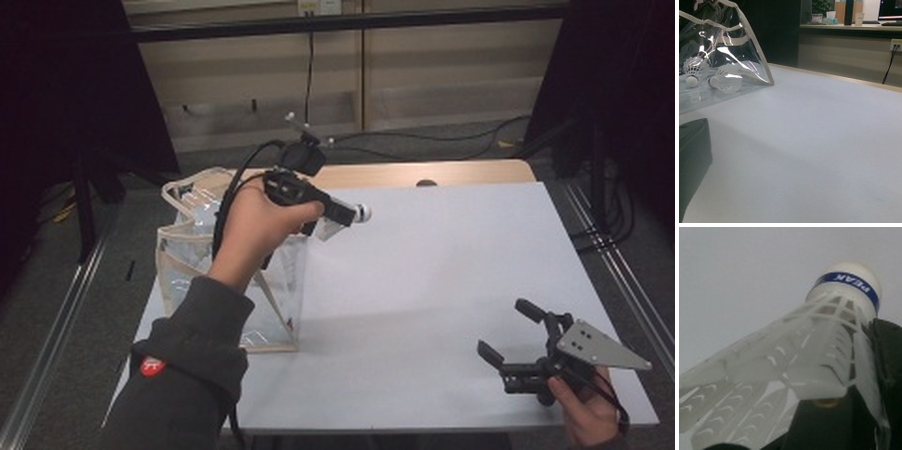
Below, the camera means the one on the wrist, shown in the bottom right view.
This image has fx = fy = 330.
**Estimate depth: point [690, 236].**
0.353 m

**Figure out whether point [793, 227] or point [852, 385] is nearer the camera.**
point [852, 385]

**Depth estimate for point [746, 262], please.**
0.357 m

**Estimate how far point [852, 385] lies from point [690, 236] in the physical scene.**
0.317 m

